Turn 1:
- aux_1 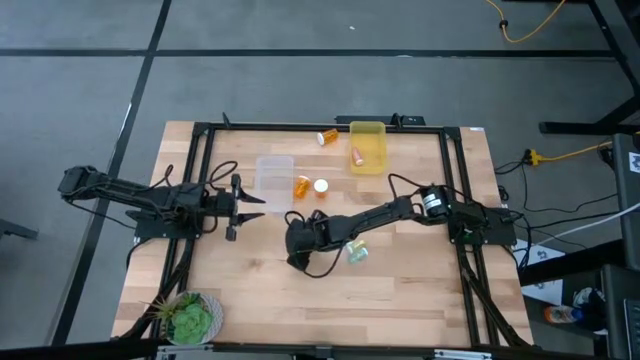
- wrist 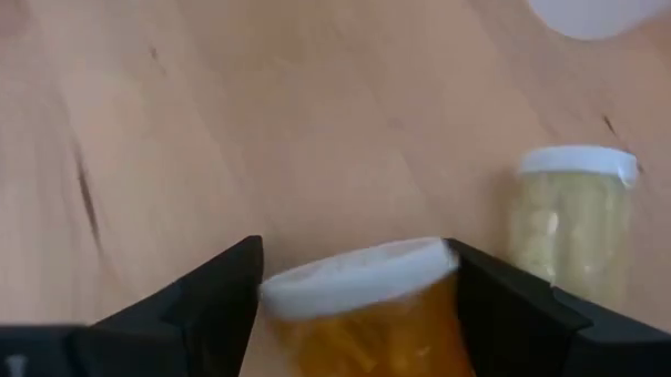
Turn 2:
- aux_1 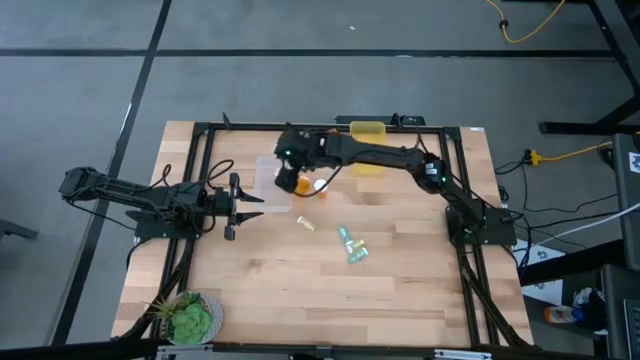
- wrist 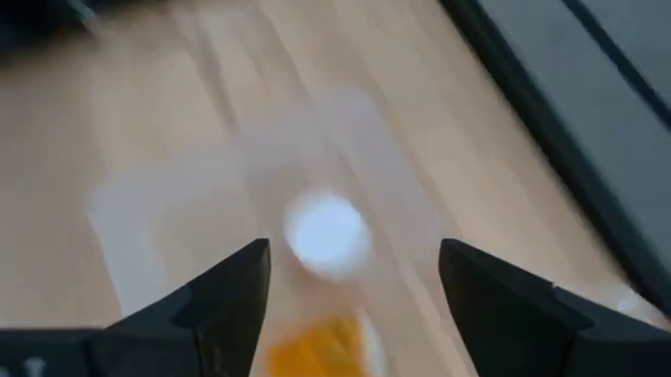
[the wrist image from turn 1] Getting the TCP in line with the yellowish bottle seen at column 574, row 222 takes 6 centimetres to the right and 2 centimetres up.
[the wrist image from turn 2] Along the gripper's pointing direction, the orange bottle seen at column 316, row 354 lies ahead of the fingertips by 9 centimetres.
